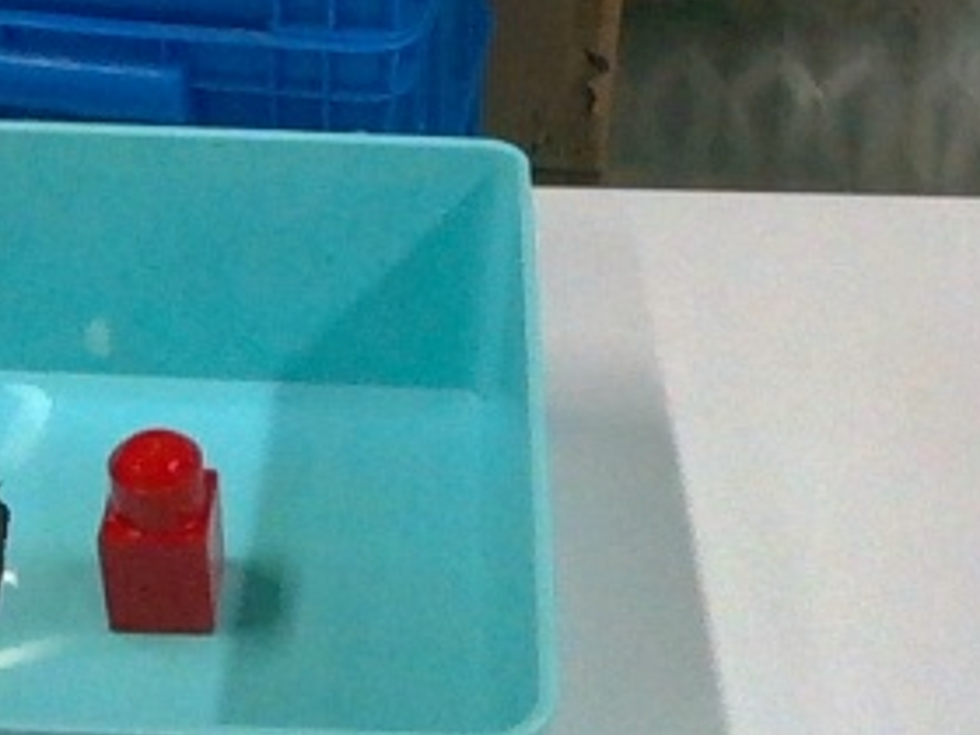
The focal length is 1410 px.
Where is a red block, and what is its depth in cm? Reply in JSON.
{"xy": [159, 533], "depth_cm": 38.6}
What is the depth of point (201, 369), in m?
0.50
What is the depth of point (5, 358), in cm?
50.3
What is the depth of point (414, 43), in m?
0.67
